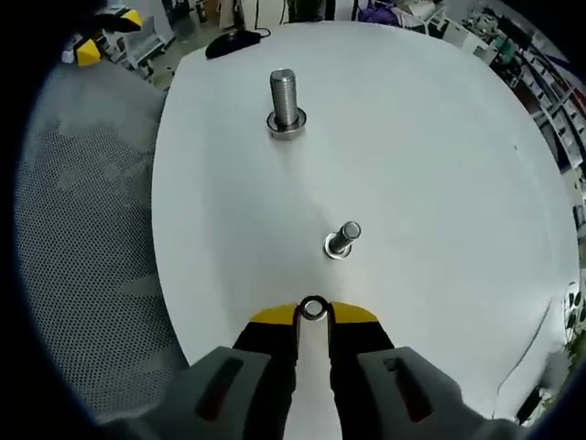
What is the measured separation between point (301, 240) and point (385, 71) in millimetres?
282

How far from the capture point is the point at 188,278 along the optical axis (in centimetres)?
13.8

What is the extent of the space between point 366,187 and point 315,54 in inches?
9.69

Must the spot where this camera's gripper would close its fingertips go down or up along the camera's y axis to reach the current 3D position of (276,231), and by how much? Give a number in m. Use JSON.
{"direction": "up", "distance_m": 0.046}

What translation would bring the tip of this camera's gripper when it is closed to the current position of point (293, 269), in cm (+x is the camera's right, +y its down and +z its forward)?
(-2.1, -1.7, 1.3)

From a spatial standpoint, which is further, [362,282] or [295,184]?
[295,184]

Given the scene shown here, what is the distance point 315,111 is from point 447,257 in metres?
0.196

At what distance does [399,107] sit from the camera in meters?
0.189

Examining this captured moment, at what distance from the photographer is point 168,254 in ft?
0.472

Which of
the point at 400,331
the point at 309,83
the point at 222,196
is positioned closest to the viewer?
the point at 400,331

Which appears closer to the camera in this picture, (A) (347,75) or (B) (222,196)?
(B) (222,196)

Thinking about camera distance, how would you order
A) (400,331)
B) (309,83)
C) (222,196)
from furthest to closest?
(309,83)
(222,196)
(400,331)

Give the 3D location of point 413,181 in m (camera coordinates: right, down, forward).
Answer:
(0.101, -0.036, 0.161)

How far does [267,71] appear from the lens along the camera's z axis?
0.210 m

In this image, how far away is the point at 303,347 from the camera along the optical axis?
124mm

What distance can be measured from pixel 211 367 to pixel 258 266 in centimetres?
9.7

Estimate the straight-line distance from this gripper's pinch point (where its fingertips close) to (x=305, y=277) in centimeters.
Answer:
2.1

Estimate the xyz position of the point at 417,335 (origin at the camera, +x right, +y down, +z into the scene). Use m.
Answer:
(0.095, 0.100, 0.123)

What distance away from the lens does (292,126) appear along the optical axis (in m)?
0.158

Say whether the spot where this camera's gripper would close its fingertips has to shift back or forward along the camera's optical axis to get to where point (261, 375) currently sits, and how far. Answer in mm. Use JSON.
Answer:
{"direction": "back", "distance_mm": 84}

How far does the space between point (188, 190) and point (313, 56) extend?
26.6 cm

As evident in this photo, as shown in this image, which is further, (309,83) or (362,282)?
(309,83)

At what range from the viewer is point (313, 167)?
16.4 centimetres

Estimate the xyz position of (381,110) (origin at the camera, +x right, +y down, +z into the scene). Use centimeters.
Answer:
(8.7, -12.5, 18.6)

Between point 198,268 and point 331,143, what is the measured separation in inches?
6.42

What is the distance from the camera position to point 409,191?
158 millimetres

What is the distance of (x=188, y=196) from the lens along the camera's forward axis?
0.521 ft
